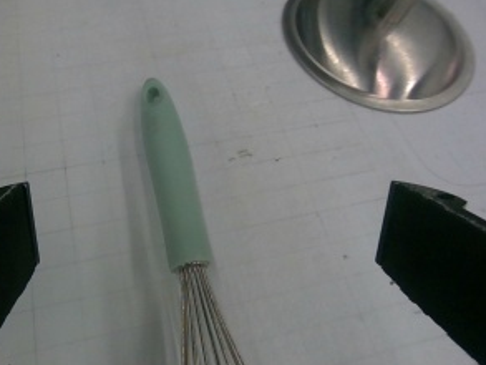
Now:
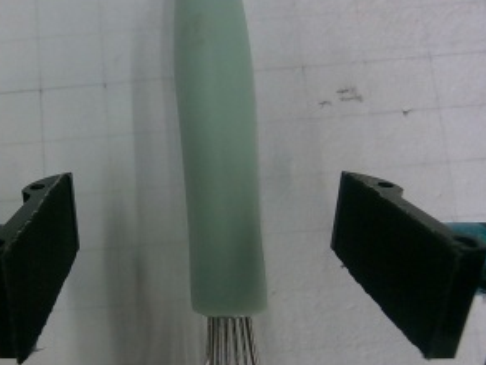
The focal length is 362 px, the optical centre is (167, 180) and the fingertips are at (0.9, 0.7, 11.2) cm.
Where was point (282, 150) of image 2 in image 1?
[212, 186]
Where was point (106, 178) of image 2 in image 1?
[109, 212]
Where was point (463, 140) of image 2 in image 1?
[311, 170]
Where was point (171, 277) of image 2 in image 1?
[155, 267]
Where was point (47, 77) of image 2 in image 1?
[68, 160]
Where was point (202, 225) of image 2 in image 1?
[169, 218]
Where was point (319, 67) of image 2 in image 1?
[225, 141]
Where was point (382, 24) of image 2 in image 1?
[255, 117]
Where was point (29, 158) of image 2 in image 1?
[60, 207]
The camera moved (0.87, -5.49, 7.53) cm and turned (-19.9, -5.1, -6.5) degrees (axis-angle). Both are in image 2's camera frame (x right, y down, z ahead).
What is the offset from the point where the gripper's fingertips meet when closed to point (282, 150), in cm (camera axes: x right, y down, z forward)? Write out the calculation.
Match in image 1: (212, 186)
Lens distortion: small
Without the rotation = (212, 186) rotated by (19.9, 5.1, 6.5) degrees = (255, 63)
Parallax in y = 63 - 150 = -87 px
Pixels from centre = 63 - 180 = -117 px
Depth = (focal length * move down - pixels from centre * move ahead) / parallax = (362 * (-5.49) - (-117) * 7.53) / (-87) = (-1987.38 - (-881.01)) / (-87) = -1106.37 / (-87) = 12.7 cm
Right of the camera = (x - centre x) * depth / focal length = (282 - 167) * 12.7 / 362 = 4.0 cm
Down from the camera = (y - centre y) * depth / focal length = (150 - 180) * 12.7 / 362 = -1.1 cm
From the fingertips = (right, down, depth) - fingertips = (4.0, -1.1, 12.7) - (0.9, 0.7, 11.2) = (3.1, -1.8, 1.5) cm
Between the fingers? no
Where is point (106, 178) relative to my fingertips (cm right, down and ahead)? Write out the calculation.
Match in image 1: (109, 212)
Lens distortion: small
Without the rotation = (109, 212) rotated by (19.9, 5.1, 6.5) degrees = (145, 79)
Parallax in y = 79 - 178 = -99 px
Pixels from centre = 79 - 180 = -101 px
Depth = (focal length * move down - pixels from centre * move ahead) / parallax = (362 * (-5.49) - (-101) * 7.53) / (-99) = (-1987.38 - (-760.53)) / (-99) = -1226.85 / (-99) = 12.4 cm
Right of the camera = (x - centre x) * depth / focal length = (106 - 167) * 12.4 / 362 = -2.1 cm
Down from the camera = (y - centre y) * depth / focal length = (178 - 180) * 12.4 / 362 = -0.1 cm
From the fingertips = (right, down, depth) - fingertips = (-2.1, -0.1, 12.4) - (0.9, 0.7, 11.2) = (-3.0, -0.8, 1.2) cm
Between the fingers? maybe
